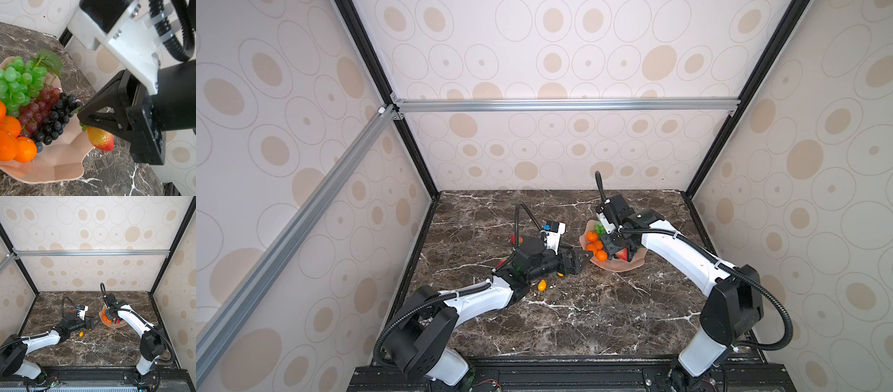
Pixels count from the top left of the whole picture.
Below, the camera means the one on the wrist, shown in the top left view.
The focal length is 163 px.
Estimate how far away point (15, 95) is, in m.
0.27
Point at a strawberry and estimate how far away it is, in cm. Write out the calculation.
Location: (101, 138)
Edge pixels: (87, 135), (113, 144)
Size in the image = √((113 − 87)² + (144 − 135)²) = 28 px
Actual size ≈ 4.0 cm
Distance from the camera = focal length × actual size / size in the image = 163 × 4.0 / 28 = 23.3 cm
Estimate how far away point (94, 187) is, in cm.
37.1
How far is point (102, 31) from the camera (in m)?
0.13
